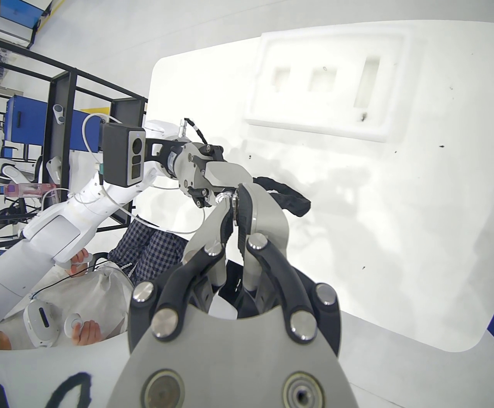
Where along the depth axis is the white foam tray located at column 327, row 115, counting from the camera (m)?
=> 0.36 metres
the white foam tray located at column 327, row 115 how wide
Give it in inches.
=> 12 inches
